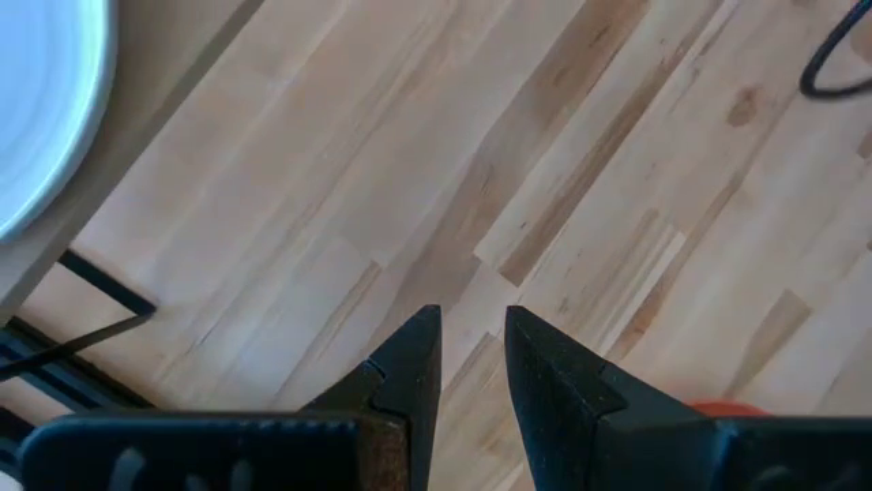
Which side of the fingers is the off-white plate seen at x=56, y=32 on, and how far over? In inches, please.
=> left by 5.8 in
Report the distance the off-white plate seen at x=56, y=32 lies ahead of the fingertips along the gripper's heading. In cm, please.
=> 7.5 cm
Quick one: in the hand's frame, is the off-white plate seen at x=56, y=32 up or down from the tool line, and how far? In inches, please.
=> up by 2.9 in
